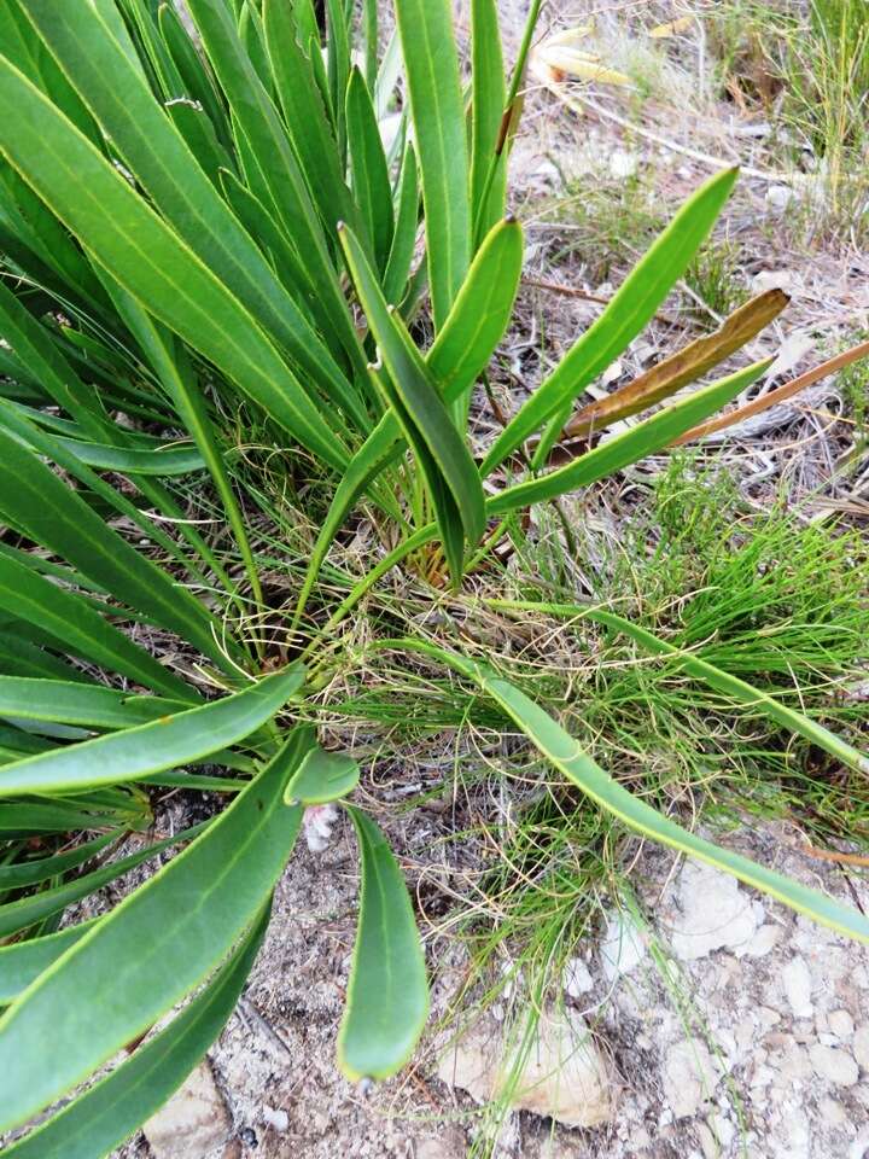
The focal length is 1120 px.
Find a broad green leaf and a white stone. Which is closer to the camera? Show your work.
Broad green leaf: pixel (418, 394), depth ≈ 40.9 cm
White stone: pixel (543, 1071), depth ≈ 55.8 cm
Compare the depths: 40.9 < 55.8
Closer: broad green leaf
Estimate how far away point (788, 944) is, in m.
0.583
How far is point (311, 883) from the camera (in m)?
0.618
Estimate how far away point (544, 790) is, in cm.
59.9
